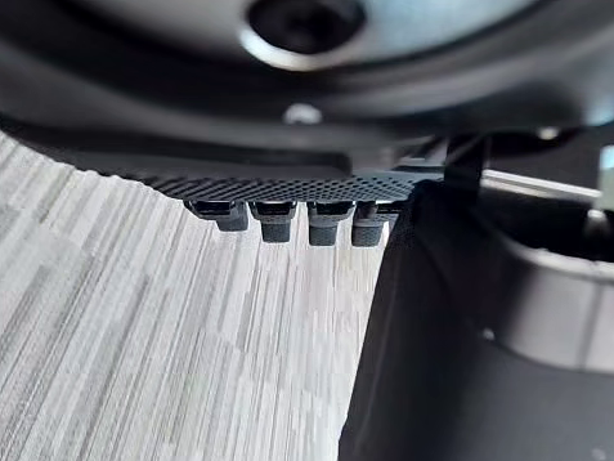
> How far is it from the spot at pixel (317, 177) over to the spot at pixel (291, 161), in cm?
~0.9 cm
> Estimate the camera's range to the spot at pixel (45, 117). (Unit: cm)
Close to 5.2 cm.
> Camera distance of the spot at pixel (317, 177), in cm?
Around 7.0 cm.
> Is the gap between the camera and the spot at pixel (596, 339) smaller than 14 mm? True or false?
false
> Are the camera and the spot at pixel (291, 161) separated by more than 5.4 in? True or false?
false
